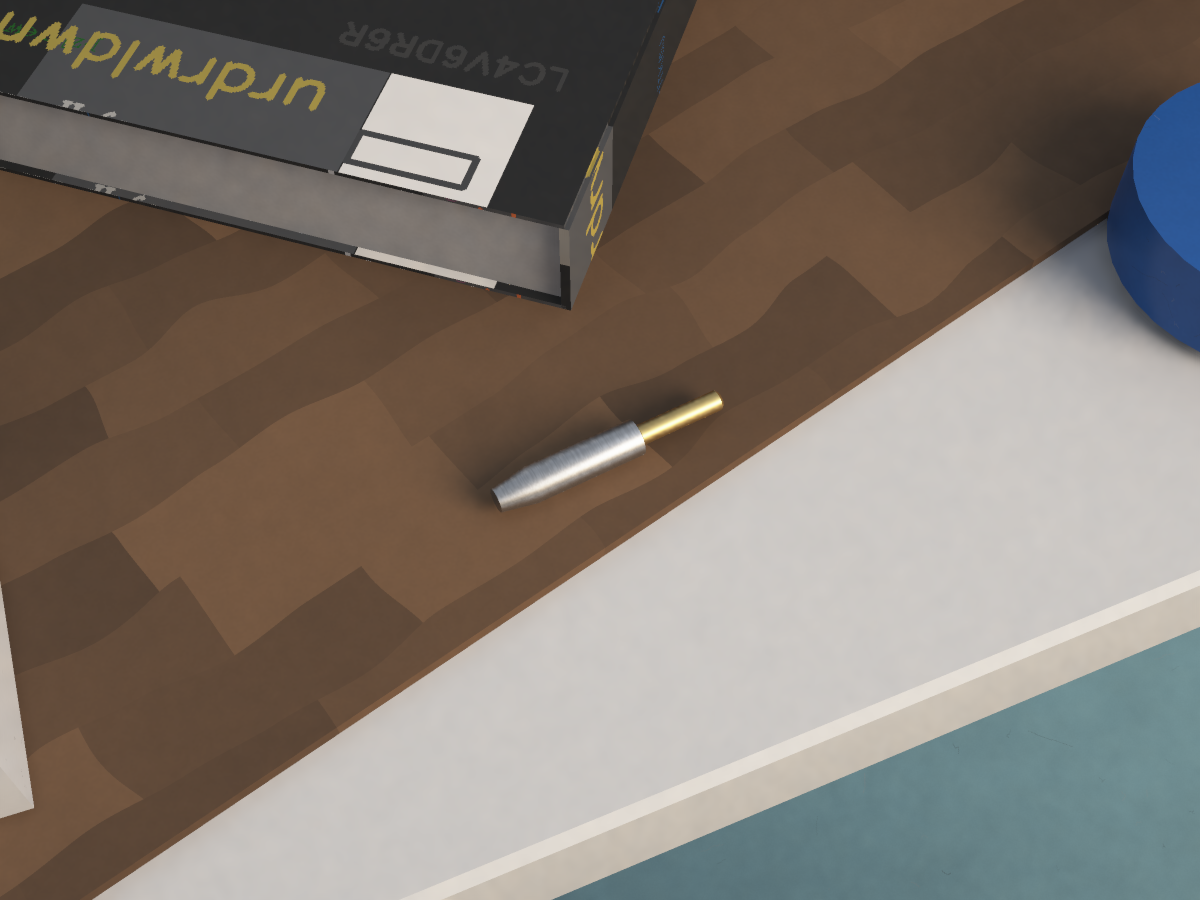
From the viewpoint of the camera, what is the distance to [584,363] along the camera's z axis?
0.308 meters

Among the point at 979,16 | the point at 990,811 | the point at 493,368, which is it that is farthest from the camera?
the point at 990,811

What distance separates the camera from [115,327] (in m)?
0.313

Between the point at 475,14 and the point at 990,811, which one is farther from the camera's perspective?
the point at 990,811

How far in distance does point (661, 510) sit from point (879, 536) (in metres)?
0.040

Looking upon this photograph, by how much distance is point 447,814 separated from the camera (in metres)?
0.261

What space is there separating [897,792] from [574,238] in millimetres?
689

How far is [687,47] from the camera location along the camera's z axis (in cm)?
35.6

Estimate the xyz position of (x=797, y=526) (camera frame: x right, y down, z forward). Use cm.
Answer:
(3.6, 1.4, 29.1)

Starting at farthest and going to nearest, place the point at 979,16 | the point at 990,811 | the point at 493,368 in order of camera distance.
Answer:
1. the point at 990,811
2. the point at 979,16
3. the point at 493,368

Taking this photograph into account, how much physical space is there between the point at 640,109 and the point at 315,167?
7.2 centimetres

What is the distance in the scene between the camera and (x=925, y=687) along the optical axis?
0.274m

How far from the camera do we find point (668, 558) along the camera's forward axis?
287 millimetres

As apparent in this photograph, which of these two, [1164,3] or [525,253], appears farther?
[1164,3]

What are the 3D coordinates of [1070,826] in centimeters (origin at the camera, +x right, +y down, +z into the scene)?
(27.0, 21.6, 91.1)

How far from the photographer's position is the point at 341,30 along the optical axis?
0.323m

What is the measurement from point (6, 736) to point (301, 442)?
76mm

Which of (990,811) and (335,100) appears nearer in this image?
(335,100)

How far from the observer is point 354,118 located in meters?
0.309

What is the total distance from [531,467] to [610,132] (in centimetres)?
7.0

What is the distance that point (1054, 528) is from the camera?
0.291m

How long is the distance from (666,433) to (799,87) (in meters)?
0.099

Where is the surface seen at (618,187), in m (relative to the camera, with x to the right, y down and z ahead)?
(0.004, -0.055, 0.330)
